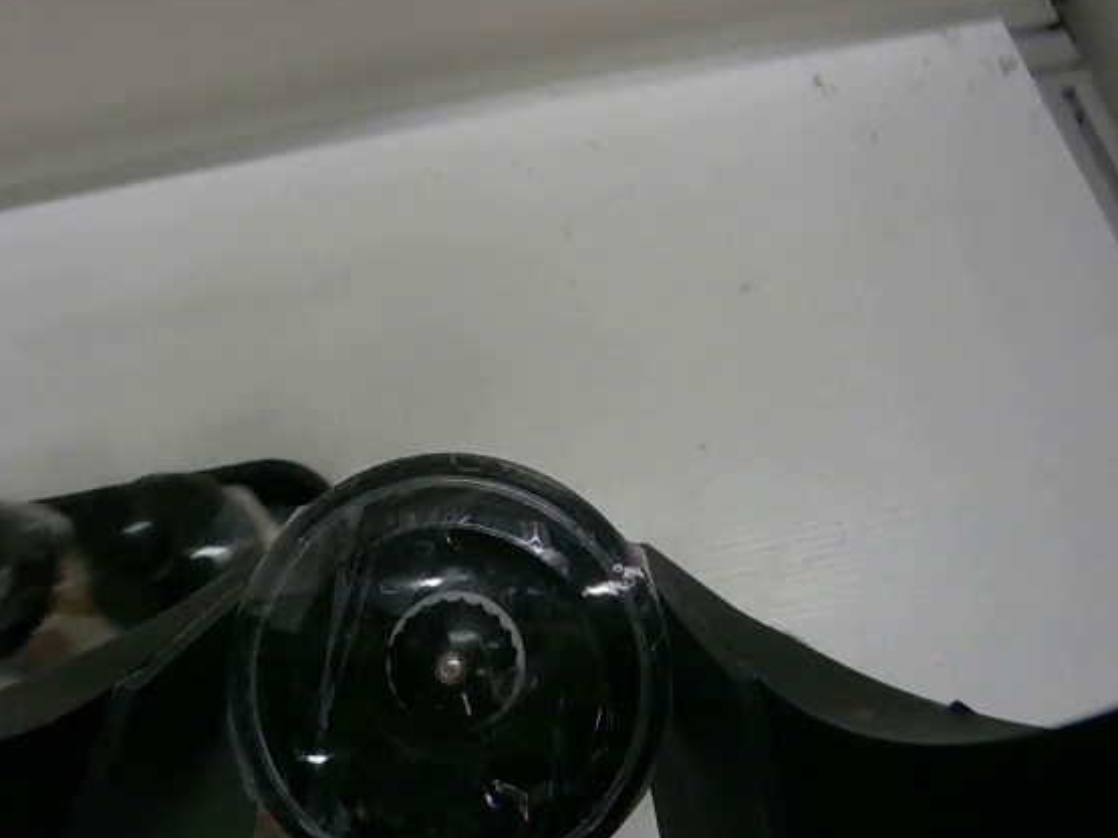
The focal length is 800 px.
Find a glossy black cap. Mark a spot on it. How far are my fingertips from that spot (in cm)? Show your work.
Where the fingertips would meet: at (456, 567), depth ≈ 14.9 cm
Glossy black cap: at (450, 687), depth ≈ 10.7 cm
Ahead = object depth − fingertip depth = 10.7 − 14.9 = -4.2 cm
Right of the fingertips ≈ 0.1 cm
Down from the fingertips ≈ 1.1 cm
Straight-line distance = √(ahead² + right² + down²) = √((-4.2)² + 0.1² + 1.1²) = 4.3 cm
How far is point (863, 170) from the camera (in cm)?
41.9
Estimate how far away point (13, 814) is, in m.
0.061
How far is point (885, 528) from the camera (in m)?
0.356
